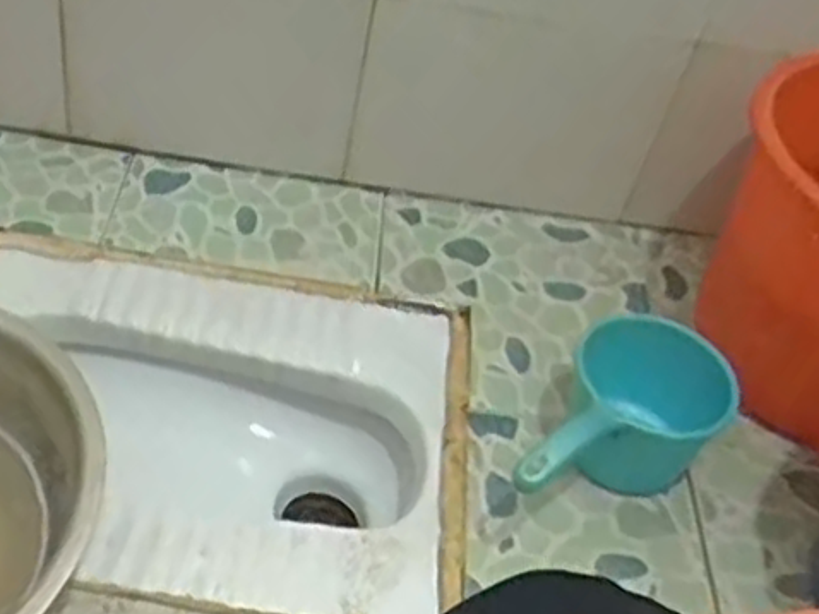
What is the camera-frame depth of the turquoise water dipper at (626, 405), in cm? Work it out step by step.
Edge pixels: (517, 487), (730, 367)
Real size across the view ≈ 21.2 cm
Apparent size = sqrt((730 - 517)^2 + (487 - 367)^2) = 244 px
Focal length ≈ 1030 px
Distance from the camera = focal length * real size / apparent size = 1030 * 21.2 / 244 = 89.5 cm
